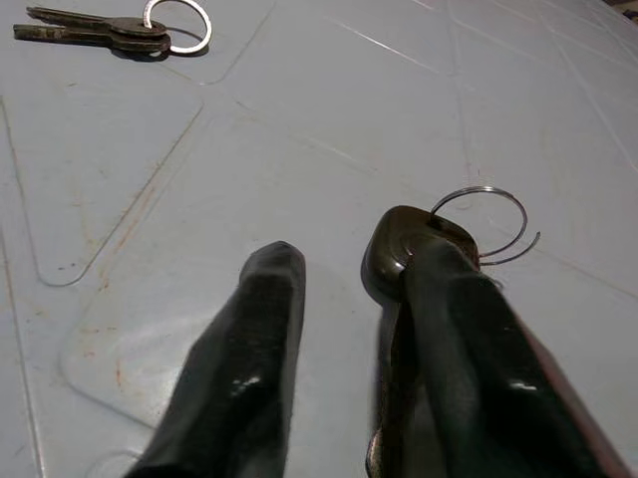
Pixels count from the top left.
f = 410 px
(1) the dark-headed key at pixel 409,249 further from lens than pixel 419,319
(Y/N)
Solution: Y
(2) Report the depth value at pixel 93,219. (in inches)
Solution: 4.0 inches
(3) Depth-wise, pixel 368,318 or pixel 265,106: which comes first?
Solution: pixel 368,318
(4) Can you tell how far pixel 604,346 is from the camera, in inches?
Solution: 5.1 inches
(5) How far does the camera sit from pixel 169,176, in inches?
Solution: 4.7 inches
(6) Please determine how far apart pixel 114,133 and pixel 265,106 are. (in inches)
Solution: 2.2 inches
